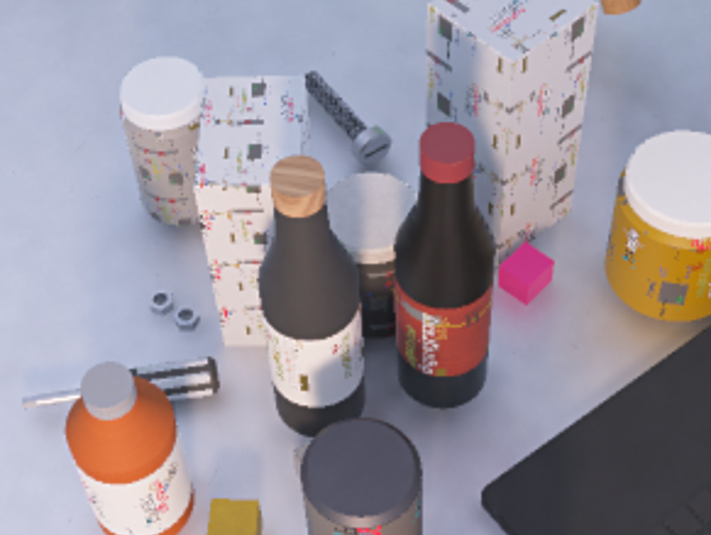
In this picture, how far from the camera is pixel (389, 296)?
35.2 inches
Can you tell me whether the bottle at (443, 277) or pixel (103, 50) is closer to the camera?
the bottle at (443, 277)
i need the depth for the box at (514, 89)
32.4 inches
Compute the depth of pixel (484, 323) in camera coordinates.
33.3 inches
